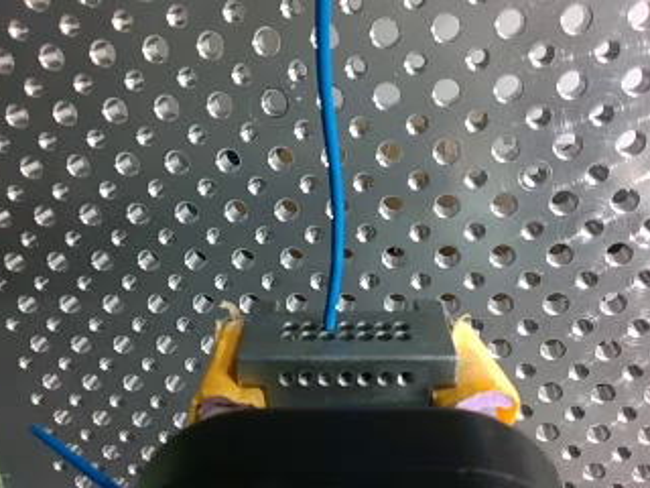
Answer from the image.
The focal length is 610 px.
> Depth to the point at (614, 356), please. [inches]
Depth: 9 in.
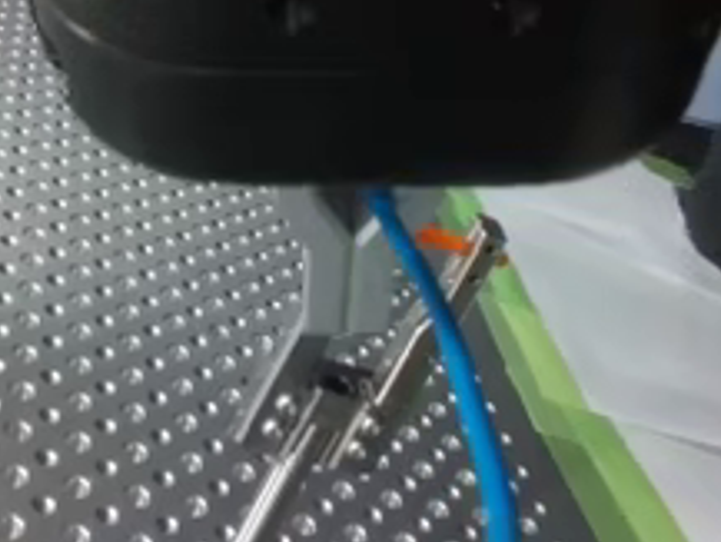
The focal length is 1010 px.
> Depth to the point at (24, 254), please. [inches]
Depth: 16 in.
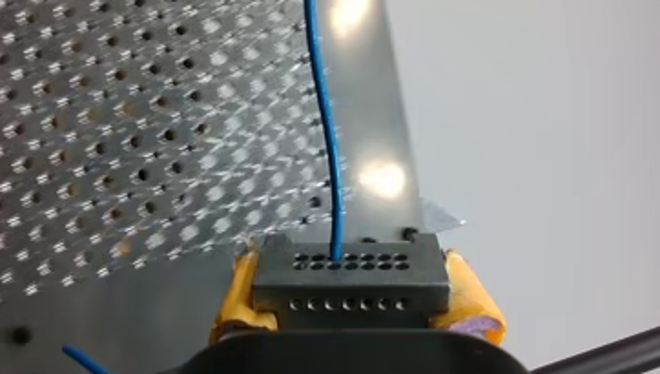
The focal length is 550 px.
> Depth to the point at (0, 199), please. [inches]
Depth: 12 in.
